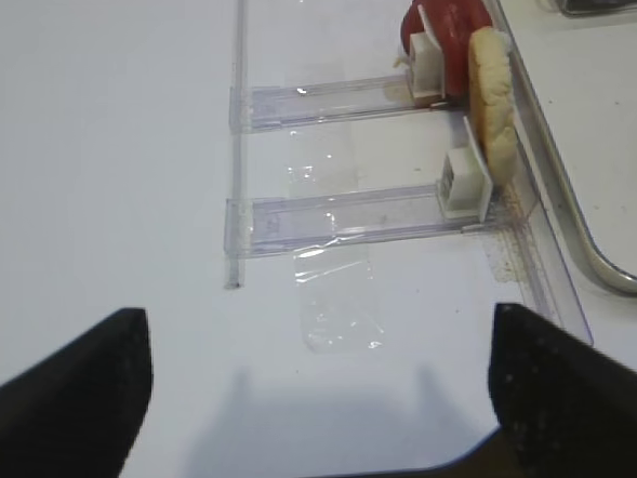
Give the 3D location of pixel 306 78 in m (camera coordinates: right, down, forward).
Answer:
(-0.009, -0.120, 0.393)

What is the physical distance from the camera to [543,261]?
0.298 metres

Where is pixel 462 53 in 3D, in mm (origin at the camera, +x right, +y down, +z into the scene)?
(87, -113, 319)

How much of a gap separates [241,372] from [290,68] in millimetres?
233

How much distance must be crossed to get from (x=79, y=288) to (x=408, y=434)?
0.204 metres

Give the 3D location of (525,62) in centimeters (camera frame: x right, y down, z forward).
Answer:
(14.8, -12.7, 37.7)

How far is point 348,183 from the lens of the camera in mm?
339

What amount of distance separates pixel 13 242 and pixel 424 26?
29.3 cm

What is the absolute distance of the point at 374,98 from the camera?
37.6 centimetres

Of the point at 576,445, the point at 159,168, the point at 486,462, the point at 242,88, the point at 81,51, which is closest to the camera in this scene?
the point at 576,445

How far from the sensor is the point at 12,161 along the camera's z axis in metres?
0.376

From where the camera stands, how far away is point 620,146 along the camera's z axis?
33.2 cm

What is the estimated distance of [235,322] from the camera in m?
0.296

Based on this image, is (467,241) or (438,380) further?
(467,241)

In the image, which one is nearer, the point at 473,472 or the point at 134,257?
the point at 473,472

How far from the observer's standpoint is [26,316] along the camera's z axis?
0.310m

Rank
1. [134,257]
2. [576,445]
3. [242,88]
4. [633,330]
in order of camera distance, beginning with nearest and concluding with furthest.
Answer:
[576,445]
[633,330]
[134,257]
[242,88]

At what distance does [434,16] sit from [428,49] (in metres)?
0.020

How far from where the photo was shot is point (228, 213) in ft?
1.098

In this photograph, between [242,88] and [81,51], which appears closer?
[242,88]

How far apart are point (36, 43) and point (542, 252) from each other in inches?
16.87

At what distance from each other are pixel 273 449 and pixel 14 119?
0.314m

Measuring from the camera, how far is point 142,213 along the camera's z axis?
0.341 metres
